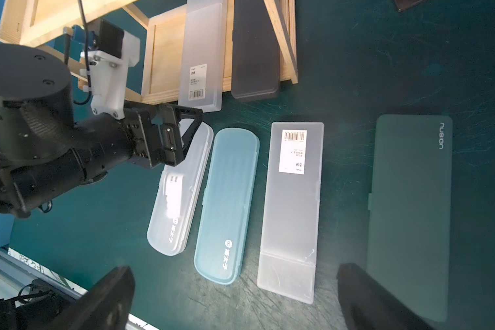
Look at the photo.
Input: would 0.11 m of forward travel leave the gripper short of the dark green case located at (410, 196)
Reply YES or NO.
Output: YES
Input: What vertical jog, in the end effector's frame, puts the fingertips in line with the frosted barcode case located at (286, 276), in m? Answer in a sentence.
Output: The up/down offset of the frosted barcode case located at (286, 276) from the tool axis, in the gripper's frame, is 0.162 m down.
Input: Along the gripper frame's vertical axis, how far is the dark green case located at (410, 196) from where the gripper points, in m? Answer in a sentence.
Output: In the gripper's own frame, the vertical correction needed to align with the dark green case located at (410, 196) is 0.058 m down.
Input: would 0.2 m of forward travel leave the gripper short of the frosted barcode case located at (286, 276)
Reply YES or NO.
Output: NO
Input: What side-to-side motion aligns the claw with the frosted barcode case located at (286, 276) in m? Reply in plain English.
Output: 0.069 m to the right to line up with the frosted barcode case located at (286, 276).
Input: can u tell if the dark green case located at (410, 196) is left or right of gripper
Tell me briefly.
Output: Right, I think.
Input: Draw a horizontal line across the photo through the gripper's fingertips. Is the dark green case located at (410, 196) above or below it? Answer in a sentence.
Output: The dark green case located at (410, 196) appears above the gripper's fingertips in the photo.
